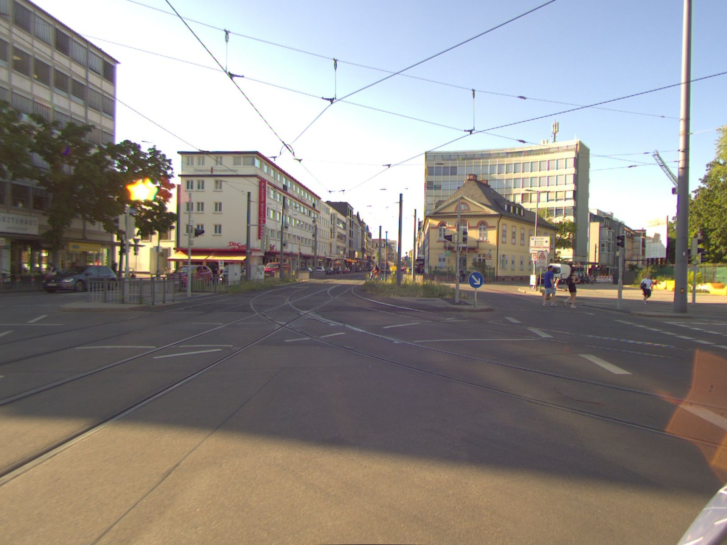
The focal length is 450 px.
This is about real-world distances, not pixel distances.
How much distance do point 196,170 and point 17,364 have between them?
5742 cm

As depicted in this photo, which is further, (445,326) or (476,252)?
(476,252)

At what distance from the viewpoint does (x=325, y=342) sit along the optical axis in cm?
902

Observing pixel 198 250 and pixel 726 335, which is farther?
pixel 198 250

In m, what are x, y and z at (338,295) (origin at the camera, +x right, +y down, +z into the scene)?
(-1.29, 1.14, 23.18)

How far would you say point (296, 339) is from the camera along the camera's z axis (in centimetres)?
925

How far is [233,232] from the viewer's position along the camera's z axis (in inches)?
2333

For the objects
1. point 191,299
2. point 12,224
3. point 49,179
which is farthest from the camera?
point 12,224

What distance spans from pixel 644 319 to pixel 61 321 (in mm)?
16734

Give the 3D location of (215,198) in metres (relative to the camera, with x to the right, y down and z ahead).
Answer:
(-19.38, -9.32, 59.44)

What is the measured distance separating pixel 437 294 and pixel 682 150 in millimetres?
12584

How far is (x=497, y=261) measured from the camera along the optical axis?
61105 millimetres

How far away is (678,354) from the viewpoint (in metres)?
8.21

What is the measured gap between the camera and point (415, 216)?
39.0 meters

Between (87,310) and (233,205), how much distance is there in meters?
47.3

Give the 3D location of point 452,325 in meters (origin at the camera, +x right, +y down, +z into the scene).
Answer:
(2.34, 1.34, 11.81)

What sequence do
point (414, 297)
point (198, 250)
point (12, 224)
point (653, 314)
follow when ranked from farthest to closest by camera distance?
point (198, 250), point (12, 224), point (414, 297), point (653, 314)

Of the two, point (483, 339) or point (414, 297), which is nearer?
point (483, 339)

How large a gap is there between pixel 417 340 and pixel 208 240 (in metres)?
54.8

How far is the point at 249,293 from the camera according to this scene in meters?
24.0

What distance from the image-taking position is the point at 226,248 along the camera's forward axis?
5769 centimetres

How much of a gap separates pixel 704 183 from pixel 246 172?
62622 millimetres

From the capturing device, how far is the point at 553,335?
1030 centimetres
